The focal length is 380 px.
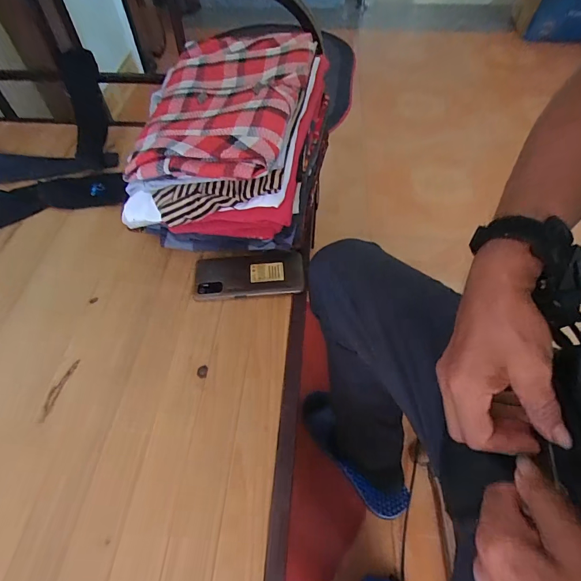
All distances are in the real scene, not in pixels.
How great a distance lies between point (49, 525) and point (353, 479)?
0.508 metres

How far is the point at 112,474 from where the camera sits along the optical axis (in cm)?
41.3

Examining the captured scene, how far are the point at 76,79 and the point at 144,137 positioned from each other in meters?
0.422

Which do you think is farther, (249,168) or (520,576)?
(249,168)

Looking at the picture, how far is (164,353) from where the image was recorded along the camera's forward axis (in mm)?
492

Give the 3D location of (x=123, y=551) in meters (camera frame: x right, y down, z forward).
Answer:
(-0.165, 0.257, 0.372)

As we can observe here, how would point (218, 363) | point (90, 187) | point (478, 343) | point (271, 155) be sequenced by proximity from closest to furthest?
point (478, 343), point (271, 155), point (218, 363), point (90, 187)

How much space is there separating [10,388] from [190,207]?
318mm

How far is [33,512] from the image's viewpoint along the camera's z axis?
399mm

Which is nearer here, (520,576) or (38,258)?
(520,576)

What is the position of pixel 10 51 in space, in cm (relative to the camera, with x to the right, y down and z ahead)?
(-62.9, -53.6, 84.5)

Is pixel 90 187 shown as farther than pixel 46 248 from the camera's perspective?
Yes

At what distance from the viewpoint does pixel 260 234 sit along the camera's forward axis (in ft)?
1.795

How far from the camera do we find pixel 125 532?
381 millimetres

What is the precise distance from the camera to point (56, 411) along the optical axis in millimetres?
456

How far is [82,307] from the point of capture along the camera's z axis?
21.48 inches

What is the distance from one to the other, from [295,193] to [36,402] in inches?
16.50

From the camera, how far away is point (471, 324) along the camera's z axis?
0.957 ft

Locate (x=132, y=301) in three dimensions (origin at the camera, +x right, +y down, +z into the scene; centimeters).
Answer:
(-23.1, 1.6, 55.3)

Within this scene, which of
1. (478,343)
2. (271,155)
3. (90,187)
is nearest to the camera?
(478,343)

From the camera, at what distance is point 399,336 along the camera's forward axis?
1.584 ft

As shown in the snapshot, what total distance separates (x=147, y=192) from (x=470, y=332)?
42.1 centimetres

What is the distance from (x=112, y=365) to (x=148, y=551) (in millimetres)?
214
